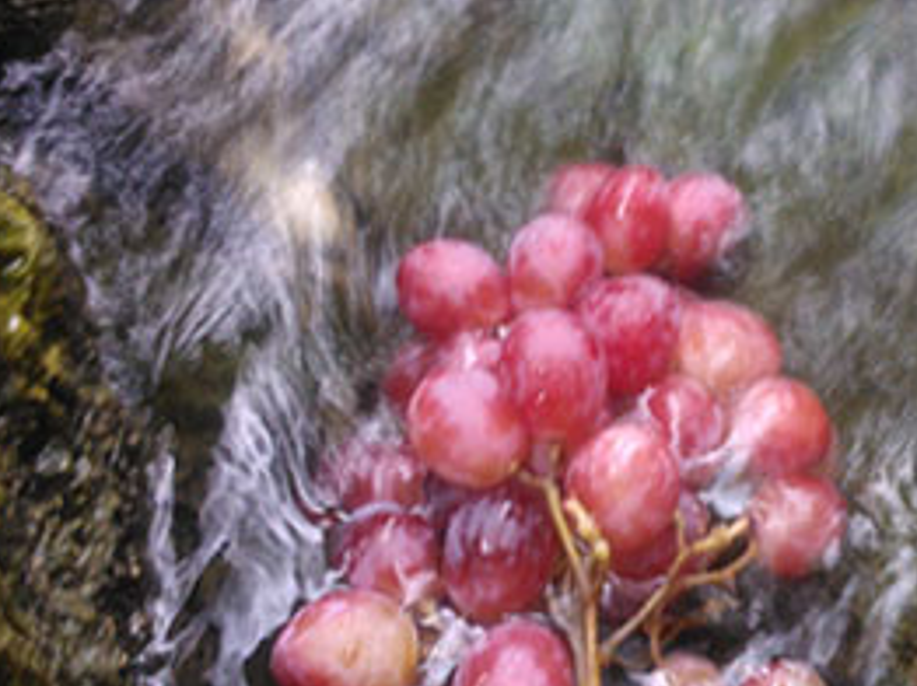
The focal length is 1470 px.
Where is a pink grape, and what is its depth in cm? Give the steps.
Pixel: (348, 652)
Edge pixels: (274, 673), (414, 635)
Size in pixels = sqrt((414 - 274)^2 + (673 - 635)^2) = 145 px
True size ≈ 2.4 cm
Distance from the camera = focal length * true size / size in pixels = 1470 * 2.4 / 145 = 24.3 cm
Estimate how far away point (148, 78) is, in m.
0.34
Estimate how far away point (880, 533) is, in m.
0.29
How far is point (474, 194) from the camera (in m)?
0.34
